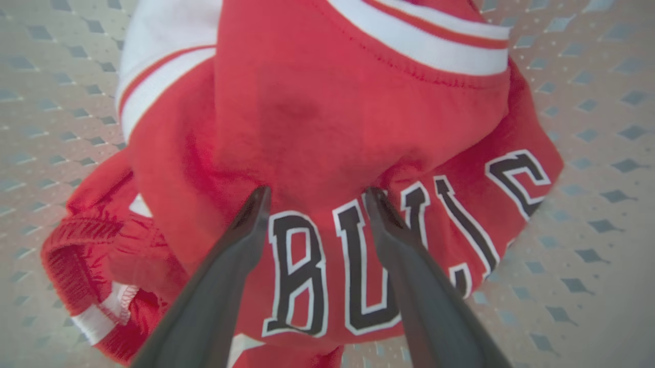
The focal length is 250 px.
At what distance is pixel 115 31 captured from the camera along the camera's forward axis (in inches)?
4.40

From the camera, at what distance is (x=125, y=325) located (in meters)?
0.147

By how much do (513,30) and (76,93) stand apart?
205mm

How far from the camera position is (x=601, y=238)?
3.23 inches

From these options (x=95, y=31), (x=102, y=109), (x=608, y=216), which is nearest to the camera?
(x=608, y=216)

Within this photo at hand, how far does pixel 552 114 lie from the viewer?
0.109 m

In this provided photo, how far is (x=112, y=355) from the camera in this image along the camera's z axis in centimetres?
13.2

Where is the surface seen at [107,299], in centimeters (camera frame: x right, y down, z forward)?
(-13.7, 7.7, 14.9)

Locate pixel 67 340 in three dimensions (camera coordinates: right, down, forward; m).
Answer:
(-0.143, 0.090, 0.126)

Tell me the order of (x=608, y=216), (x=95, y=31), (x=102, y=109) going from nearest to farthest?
(x=608, y=216)
(x=95, y=31)
(x=102, y=109)

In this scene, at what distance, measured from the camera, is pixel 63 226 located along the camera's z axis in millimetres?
130

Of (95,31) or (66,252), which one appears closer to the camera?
(95,31)

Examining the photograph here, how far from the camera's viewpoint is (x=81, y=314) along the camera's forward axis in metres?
0.136

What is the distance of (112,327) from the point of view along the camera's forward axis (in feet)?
0.471

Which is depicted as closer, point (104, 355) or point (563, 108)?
point (563, 108)

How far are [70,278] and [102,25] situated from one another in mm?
142

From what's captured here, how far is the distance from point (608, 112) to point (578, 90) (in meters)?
0.015

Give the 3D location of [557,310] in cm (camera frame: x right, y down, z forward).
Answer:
(8.1, 4.8, 8.4)

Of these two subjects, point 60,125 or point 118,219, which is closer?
point 60,125

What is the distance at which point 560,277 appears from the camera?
0.088 meters

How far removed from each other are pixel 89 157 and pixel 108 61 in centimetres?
5.7

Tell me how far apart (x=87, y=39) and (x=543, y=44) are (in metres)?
0.199

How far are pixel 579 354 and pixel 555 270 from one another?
0.093 feet
